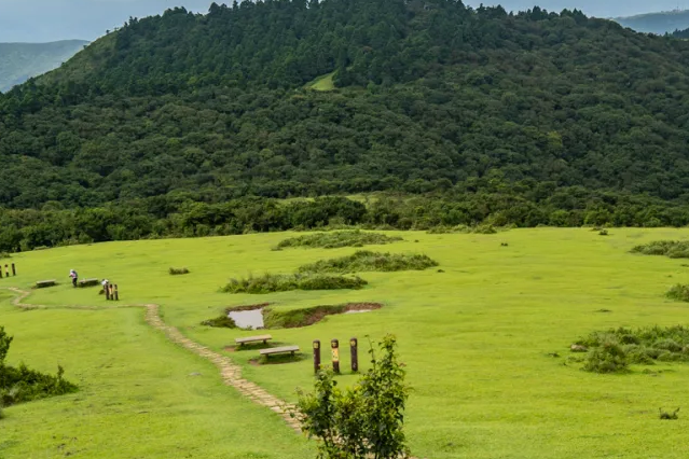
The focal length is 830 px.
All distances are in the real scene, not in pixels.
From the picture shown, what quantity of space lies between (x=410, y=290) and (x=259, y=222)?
128 ft

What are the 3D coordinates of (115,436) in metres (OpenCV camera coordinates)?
(-4.75, 4.37, 17.84)

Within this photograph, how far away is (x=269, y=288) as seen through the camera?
133 feet

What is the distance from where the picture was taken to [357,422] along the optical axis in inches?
290

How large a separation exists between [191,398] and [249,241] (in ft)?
140

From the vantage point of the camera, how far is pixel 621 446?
576 inches

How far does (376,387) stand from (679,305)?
2933cm

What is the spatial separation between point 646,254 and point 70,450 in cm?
4169

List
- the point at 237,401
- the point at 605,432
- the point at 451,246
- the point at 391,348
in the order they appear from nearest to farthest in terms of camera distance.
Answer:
the point at 391,348 < the point at 605,432 < the point at 237,401 < the point at 451,246

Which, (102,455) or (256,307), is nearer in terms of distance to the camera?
(102,455)

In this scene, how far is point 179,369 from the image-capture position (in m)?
25.7

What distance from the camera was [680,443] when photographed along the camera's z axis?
48.0 feet

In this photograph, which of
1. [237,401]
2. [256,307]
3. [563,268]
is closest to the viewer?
[237,401]

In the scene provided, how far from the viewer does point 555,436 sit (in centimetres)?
1555

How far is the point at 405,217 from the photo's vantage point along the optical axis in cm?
7716

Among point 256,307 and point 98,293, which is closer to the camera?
point 256,307

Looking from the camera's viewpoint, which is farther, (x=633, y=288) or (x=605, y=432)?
(x=633, y=288)

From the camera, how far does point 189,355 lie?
2801 cm

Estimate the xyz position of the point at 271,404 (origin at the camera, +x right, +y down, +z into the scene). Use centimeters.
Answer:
(-175, 424, 2019)

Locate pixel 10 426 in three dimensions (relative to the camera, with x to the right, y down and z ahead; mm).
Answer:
(-7588, 4541, 19779)

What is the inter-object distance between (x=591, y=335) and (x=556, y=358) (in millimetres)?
2868

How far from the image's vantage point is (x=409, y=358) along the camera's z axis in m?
24.4

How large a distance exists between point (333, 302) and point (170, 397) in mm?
14224
